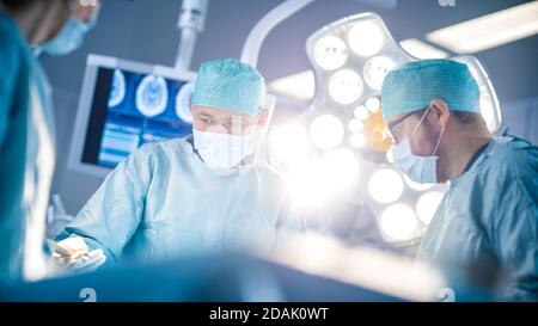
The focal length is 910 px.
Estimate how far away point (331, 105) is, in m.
2.81
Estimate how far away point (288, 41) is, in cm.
290.6
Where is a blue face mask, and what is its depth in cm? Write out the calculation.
Location: (415, 161)
Opposite edges: (415, 127), (422, 183)
Size in pixels = sqrt((422 - 415)**2 + (183 - 127)**2) = 56 px
Real size ~ 15.4 cm
Distance = focal length * real size / size in pixels = 910 * 15.4 / 56 = 250.2 cm
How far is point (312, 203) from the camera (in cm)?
277.2
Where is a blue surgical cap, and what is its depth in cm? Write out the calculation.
Location: (429, 87)
Opposite edges: (381, 91), (477, 84)
Size in pixels = sqrt((477 - 381)**2 + (91 - 84)**2) = 96 px
Real size ~ 25.7 cm
Distance = focal length * real size / size in pixels = 910 * 25.7 / 96 = 243.6 cm
